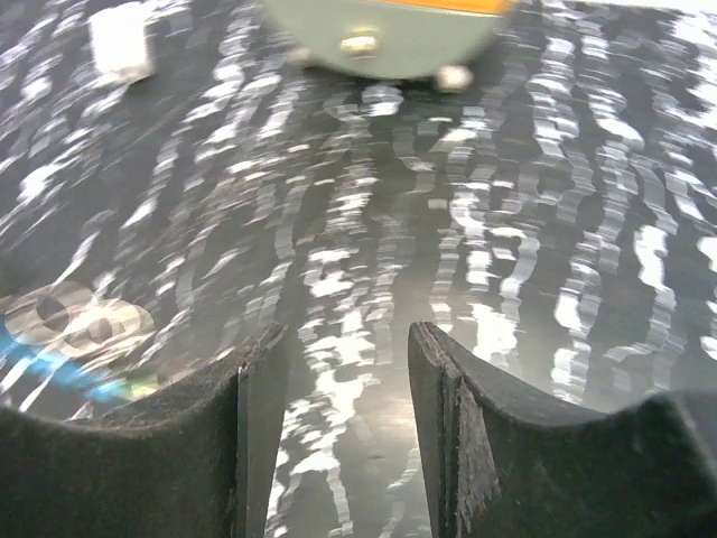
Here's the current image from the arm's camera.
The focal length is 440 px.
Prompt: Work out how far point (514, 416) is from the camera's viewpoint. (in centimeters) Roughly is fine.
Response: 7 cm

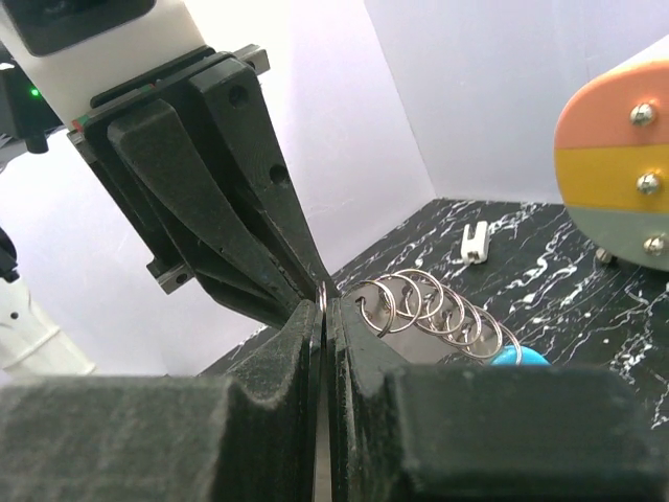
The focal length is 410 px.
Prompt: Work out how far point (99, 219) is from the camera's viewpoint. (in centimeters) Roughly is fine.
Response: 70 cm

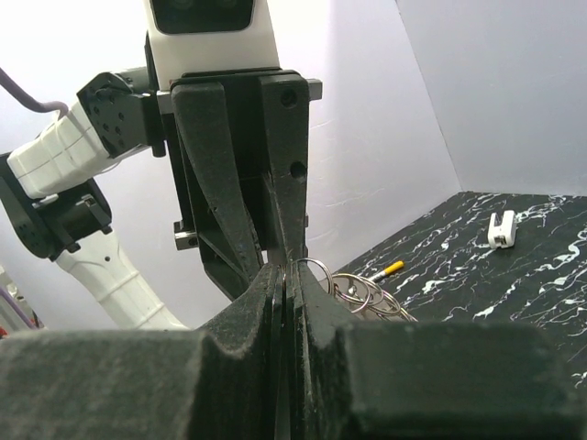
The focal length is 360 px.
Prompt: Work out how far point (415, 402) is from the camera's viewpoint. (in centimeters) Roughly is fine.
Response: 3 cm

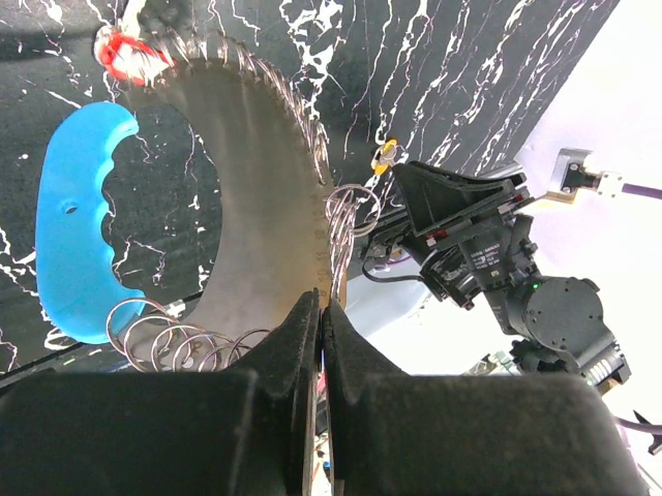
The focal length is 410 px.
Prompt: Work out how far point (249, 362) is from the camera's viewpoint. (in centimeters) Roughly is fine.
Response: 8 cm

